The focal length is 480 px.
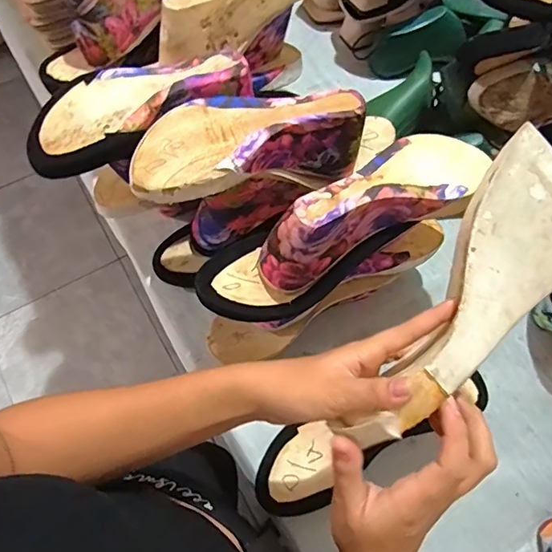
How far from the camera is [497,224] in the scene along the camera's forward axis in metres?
0.306

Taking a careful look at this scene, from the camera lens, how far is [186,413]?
0.334 metres

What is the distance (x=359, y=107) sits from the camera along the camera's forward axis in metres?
0.441

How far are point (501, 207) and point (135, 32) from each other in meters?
0.437

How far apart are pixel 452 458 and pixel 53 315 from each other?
1.296 m

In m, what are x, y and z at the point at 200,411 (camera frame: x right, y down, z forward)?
(-0.052, 0.093, 0.334)

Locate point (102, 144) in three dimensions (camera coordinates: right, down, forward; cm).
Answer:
(-14.9, -11.3, 40.5)

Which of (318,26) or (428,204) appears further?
(318,26)

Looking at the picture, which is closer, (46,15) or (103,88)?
(103,88)

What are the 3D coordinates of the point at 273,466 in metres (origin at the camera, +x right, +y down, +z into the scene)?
(-0.003, 0.192, 0.493)

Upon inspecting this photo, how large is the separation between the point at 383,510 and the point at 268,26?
1.622ft

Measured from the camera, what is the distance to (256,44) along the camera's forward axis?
1.797 feet

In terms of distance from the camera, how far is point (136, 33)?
20.75 inches

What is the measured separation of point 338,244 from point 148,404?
0.205 m

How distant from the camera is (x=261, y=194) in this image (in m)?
0.489

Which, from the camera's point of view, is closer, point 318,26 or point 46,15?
point 46,15

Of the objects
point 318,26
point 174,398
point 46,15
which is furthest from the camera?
point 318,26

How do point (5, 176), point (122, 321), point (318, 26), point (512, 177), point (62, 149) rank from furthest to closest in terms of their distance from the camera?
point (5, 176), point (122, 321), point (318, 26), point (62, 149), point (512, 177)

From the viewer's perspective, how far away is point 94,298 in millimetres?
1354

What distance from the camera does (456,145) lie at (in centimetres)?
45.3

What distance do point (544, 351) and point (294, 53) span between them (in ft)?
1.613

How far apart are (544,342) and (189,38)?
0.541 metres

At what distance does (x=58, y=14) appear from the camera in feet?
2.096
